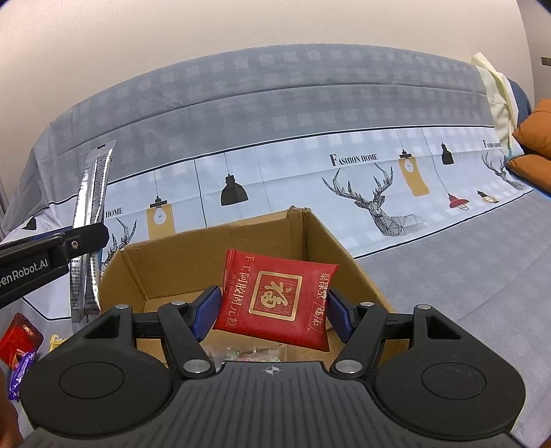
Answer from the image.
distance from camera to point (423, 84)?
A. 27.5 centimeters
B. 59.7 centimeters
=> B
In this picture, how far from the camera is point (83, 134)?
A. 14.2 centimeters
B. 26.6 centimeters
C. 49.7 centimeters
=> C
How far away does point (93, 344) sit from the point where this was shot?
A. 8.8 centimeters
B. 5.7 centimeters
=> B
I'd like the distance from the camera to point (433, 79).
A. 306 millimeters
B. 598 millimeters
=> B
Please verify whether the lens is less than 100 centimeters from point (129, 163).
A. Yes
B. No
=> A
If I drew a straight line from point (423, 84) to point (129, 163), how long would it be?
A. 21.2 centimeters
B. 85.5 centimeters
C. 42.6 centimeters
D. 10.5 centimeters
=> B
